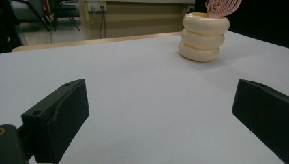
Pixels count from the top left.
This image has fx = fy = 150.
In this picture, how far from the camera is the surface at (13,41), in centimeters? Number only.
116.3
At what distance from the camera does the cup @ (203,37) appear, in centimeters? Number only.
32.8
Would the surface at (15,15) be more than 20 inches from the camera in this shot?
yes
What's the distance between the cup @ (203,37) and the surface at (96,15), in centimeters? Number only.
136.7
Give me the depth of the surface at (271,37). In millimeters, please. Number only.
725
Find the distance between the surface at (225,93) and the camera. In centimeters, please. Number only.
26.2
